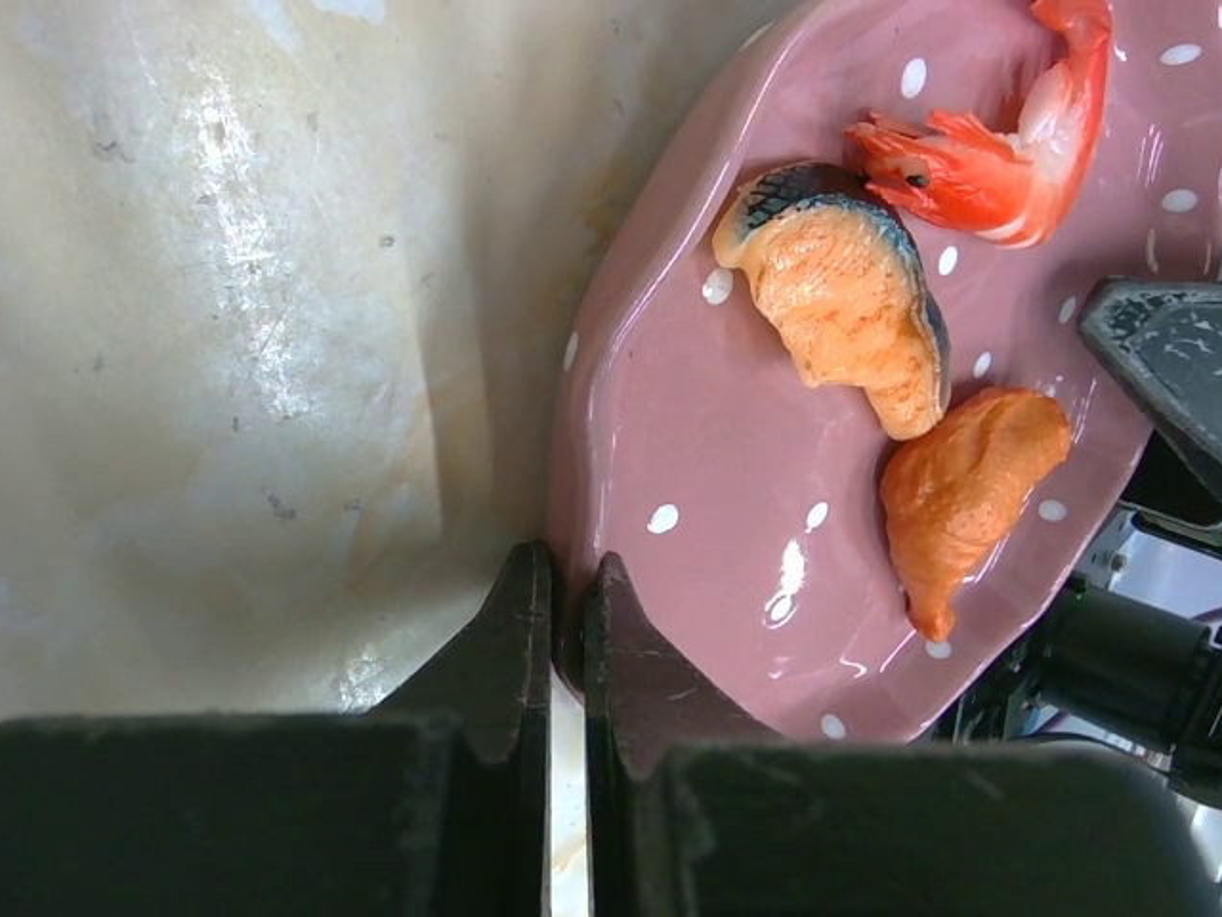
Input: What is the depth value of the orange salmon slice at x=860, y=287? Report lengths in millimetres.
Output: about 141 millimetres
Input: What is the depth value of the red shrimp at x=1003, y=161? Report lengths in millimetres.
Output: about 145 millimetres
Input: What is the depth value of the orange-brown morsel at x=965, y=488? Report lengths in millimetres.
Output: about 180 millimetres
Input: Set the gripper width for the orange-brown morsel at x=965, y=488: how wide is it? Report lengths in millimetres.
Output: about 31 millimetres
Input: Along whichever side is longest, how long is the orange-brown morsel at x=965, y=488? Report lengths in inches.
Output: about 2.1 inches
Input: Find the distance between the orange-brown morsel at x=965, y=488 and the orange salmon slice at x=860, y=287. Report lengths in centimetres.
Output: about 6.5 centimetres
